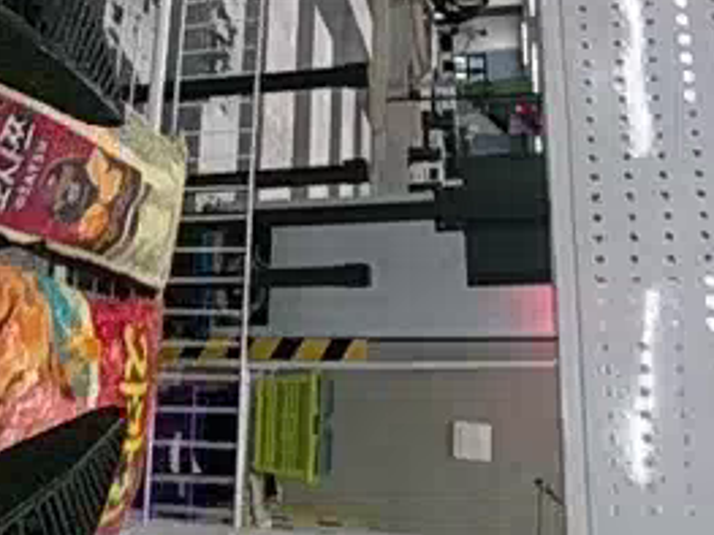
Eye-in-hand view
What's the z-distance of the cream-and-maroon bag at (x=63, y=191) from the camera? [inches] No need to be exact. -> around 14 in
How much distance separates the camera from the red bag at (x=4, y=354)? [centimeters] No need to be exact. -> around 29 cm
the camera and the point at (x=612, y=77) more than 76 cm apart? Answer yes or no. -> no
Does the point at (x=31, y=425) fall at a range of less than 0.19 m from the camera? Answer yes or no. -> no
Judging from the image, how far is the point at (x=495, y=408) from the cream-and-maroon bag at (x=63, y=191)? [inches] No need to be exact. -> around 74 in
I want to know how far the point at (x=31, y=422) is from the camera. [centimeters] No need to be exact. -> around 30 cm
